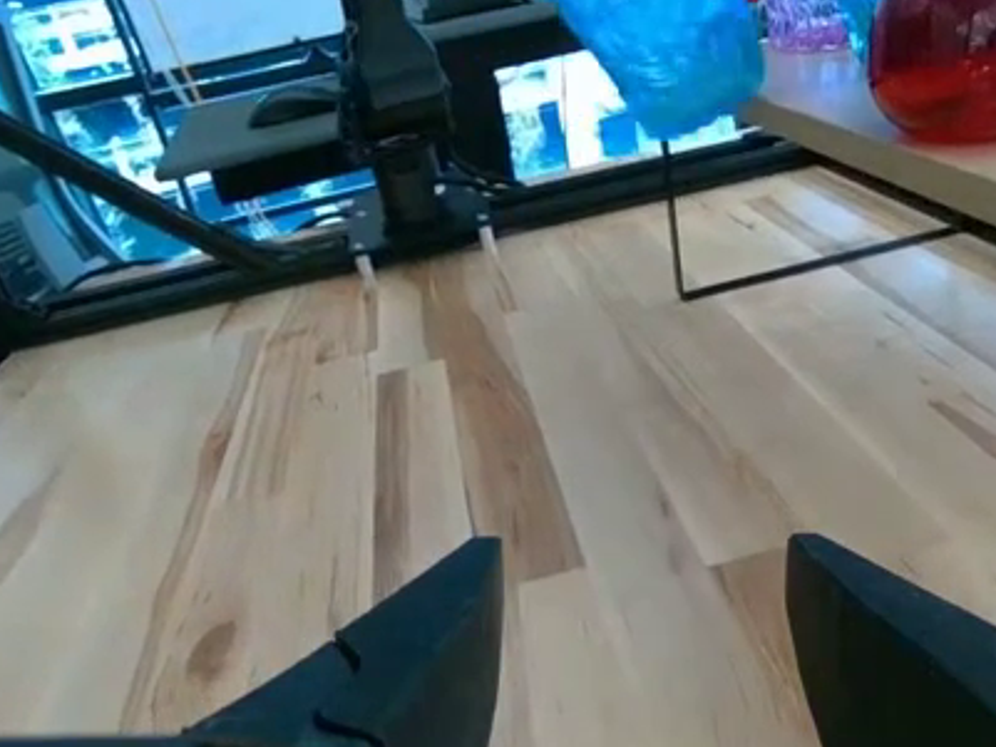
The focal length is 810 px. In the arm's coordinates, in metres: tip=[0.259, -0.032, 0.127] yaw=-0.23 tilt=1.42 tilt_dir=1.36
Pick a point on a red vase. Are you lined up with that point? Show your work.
Red vase: at (992, 53)
Spot straight below the gripper: below the picture
Error right in the picture ≈ 0.108 m
Error up in the picture ≈ 0.150 m
Picture right, in the arm's axes = (cos(yaw), sin(yaw)) = (cos(-0.23), sin(-0.23)) = (0.974, -0.228)
Picture up, in the arm's axes = (-sin(yaw), cos(yaw)) = (0.228, 0.974)
Move = error right × picture right + error up × picture up = 0.108 × (0.974, -0.228) + 0.150 × (0.228, 0.974) = (0.139, 0.121) m
Target = tip + move = (0.259, -0.032) + (0.139, 0.121) = (0.398, 0.089) m
Distance to move = √(0.139² + 0.121²) = 0.184 m
Lined up (within 0.02 m)? 0.184 ≥ 0.02, so no
